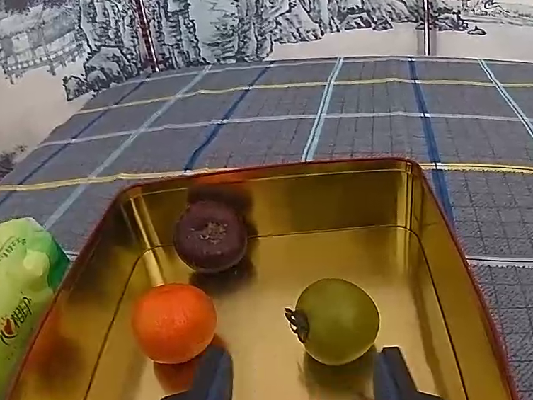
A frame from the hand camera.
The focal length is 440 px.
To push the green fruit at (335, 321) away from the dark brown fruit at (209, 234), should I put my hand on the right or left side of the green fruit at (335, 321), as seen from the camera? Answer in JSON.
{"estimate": "left"}

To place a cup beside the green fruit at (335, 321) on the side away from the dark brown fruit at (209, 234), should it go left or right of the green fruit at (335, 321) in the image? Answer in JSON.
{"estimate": "right"}

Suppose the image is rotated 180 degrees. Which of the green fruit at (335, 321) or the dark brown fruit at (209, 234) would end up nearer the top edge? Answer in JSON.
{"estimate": "the green fruit"}

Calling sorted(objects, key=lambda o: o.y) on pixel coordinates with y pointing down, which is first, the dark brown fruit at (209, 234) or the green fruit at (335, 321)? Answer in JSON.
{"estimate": "the dark brown fruit"}

